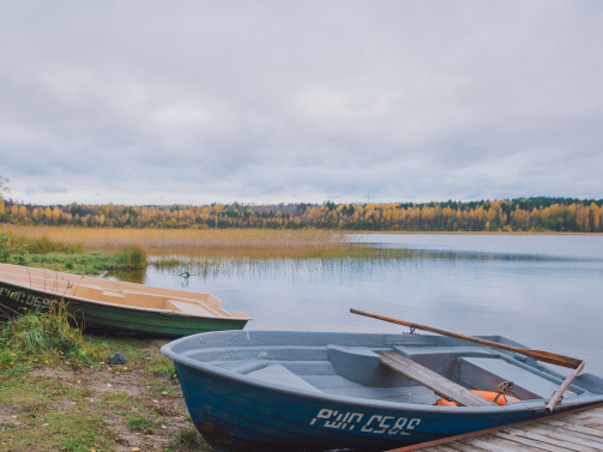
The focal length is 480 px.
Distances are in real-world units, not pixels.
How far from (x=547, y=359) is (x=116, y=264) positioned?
56.3 ft

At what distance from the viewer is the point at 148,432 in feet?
15.5

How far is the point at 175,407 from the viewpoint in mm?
5571

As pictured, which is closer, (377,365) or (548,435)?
(548,435)

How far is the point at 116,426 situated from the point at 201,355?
1.04m

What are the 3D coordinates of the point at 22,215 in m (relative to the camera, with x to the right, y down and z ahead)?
(-24.24, -0.92, 42.16)

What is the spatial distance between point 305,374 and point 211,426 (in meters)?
1.39

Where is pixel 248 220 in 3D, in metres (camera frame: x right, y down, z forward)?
(-7.96, -0.89, 72.82)

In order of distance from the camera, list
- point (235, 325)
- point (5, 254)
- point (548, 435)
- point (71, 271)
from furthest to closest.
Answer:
1. point (71, 271)
2. point (5, 254)
3. point (235, 325)
4. point (548, 435)

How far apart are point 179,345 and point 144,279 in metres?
13.7

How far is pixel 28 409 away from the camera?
449 cm

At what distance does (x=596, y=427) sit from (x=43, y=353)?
6.24 metres

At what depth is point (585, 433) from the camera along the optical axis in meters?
4.27

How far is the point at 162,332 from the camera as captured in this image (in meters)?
8.04

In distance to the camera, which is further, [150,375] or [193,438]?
[150,375]

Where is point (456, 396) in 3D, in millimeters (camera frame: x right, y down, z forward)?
(1449, 1594, 4448)

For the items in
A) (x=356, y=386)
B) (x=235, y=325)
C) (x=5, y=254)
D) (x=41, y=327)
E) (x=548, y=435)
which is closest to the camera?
(x=548, y=435)

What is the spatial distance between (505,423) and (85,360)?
5115mm

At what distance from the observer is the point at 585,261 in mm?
31710

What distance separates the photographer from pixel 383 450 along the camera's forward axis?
4286mm

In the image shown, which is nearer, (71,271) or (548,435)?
(548,435)

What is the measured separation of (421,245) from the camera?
5082 centimetres

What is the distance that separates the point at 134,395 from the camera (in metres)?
5.63
